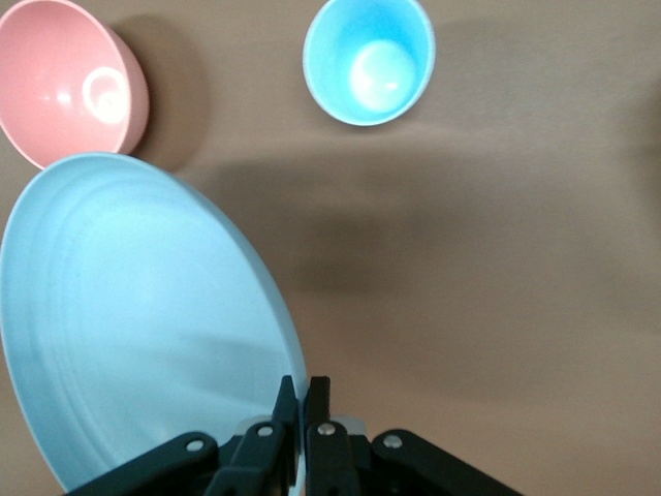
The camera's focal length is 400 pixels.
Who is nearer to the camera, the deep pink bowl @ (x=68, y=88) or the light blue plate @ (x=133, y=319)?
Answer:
light blue plate
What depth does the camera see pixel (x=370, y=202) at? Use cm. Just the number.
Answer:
34.0
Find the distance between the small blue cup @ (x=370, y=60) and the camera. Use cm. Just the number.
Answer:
30.9
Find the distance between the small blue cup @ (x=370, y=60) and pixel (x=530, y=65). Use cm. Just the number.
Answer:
11.8
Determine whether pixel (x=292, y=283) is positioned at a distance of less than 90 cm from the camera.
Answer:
Yep
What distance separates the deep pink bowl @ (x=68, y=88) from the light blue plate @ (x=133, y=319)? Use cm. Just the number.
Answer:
28.1
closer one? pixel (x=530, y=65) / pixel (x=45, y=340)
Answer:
pixel (x=45, y=340)
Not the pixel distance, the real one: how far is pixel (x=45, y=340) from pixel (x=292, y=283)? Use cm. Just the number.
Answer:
20.3
